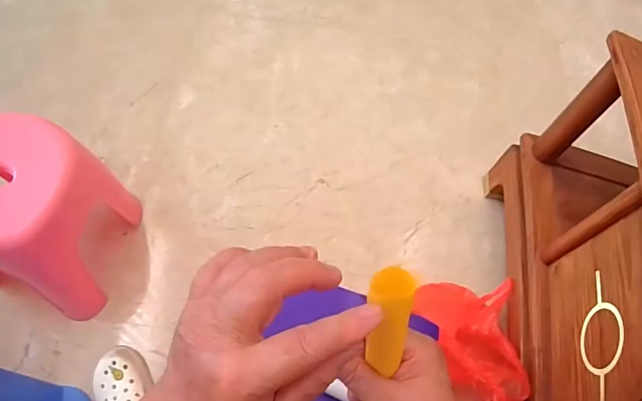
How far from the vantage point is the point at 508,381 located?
26.13 inches

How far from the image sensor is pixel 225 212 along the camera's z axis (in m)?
1.025

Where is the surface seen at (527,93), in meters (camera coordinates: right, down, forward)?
(0.543, -0.313, 1.231)

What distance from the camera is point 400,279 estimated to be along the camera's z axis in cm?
27.3

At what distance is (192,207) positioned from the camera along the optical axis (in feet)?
3.401

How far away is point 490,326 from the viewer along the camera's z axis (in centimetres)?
78.6

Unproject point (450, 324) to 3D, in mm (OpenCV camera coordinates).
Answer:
(212, 200, 760)

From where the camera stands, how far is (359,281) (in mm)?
970

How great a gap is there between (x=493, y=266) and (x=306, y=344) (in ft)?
2.682

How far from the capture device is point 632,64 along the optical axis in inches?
22.78

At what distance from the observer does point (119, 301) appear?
3.057ft

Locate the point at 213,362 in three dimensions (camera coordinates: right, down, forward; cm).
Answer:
(-5.8, 8.3, 24.4)

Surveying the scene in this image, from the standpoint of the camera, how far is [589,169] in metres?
0.847
